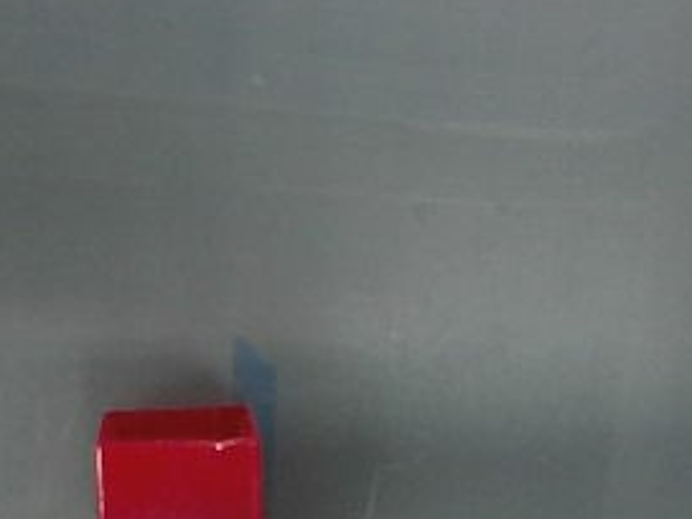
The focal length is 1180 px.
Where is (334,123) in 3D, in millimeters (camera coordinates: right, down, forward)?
(-3, -29, 252)

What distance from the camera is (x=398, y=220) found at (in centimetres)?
25.6

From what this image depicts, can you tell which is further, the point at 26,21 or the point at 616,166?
the point at 616,166

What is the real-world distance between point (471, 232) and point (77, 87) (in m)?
0.09

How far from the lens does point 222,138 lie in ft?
0.82

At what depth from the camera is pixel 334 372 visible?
0.26 metres

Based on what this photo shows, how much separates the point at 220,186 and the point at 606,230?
3.35 inches

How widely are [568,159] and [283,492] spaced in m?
0.10

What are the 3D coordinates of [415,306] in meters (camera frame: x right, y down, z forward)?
(0.015, 0.010, 0.258)

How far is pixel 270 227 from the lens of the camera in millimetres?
252

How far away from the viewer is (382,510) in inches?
10.28

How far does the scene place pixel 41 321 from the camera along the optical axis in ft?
0.81

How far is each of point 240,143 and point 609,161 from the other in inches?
3.16

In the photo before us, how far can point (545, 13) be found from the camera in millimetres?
257

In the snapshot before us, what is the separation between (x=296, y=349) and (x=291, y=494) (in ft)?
0.11

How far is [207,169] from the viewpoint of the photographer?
249mm

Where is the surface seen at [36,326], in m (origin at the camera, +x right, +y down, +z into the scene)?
(-0.066, 0.014, 0.246)

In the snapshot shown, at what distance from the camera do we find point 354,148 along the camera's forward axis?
0.831 feet

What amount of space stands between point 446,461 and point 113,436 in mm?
79
